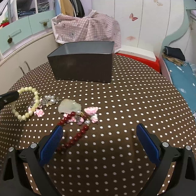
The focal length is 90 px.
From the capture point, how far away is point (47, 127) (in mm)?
138

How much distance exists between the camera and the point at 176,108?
5.75 inches

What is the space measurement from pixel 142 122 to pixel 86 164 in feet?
0.354

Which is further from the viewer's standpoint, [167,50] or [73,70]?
[167,50]

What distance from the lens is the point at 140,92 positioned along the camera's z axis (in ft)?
0.588

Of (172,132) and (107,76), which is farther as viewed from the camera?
(107,76)

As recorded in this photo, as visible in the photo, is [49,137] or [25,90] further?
[25,90]

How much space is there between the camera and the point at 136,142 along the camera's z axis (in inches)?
4.59

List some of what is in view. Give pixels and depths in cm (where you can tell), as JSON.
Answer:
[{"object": "blue sheet", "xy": [191, 90]}, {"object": "red bead bracelet", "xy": [76, 136]}, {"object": "pale jade stone", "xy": [70, 107], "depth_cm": 15.4}, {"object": "brown polka-dot table", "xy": [130, 105], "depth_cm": 16.0}, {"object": "dark open box", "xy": [84, 61], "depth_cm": 17.0}, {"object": "pink checked cloth", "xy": [88, 28], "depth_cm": 62.1}]

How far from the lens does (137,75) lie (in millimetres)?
217

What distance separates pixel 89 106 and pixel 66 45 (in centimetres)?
18.3

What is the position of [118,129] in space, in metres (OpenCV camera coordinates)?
(0.031, 0.047, 0.133)

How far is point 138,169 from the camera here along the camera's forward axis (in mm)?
90

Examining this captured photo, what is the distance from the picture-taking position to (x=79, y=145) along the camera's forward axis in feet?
0.393

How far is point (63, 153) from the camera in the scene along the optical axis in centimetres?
11.1

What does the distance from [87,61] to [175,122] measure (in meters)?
0.209

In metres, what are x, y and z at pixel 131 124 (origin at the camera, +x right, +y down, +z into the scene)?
(0.053, 0.041, 0.137)

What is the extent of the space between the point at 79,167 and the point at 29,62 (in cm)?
91.4
